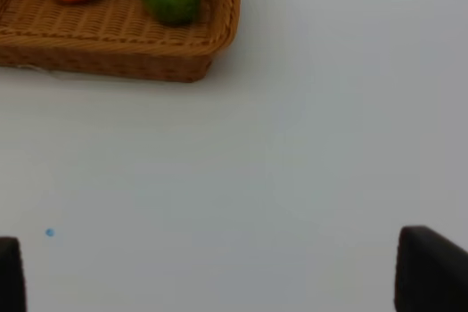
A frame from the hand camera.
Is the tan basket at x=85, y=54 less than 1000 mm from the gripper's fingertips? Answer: yes
